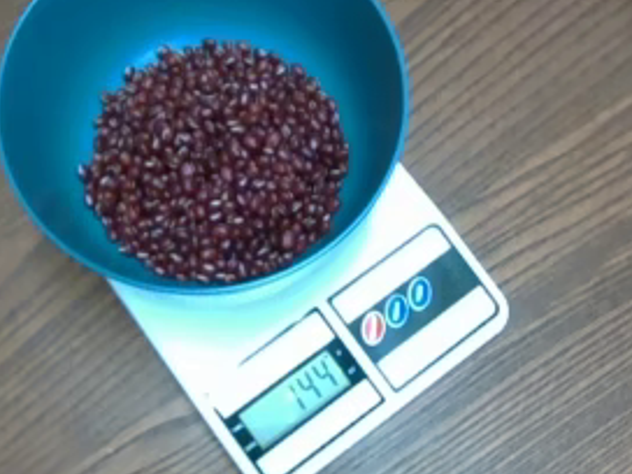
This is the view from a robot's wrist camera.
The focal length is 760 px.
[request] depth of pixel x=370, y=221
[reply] Approximately 37.5 cm.
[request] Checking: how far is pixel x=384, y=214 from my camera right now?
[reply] Approximately 37.7 cm.
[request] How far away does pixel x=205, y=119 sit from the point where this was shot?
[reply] Approximately 35.3 cm.
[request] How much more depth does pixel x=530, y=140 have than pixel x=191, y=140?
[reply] Approximately 7.0 cm.
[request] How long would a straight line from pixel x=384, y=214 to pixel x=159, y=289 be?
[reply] Approximately 13.8 cm.
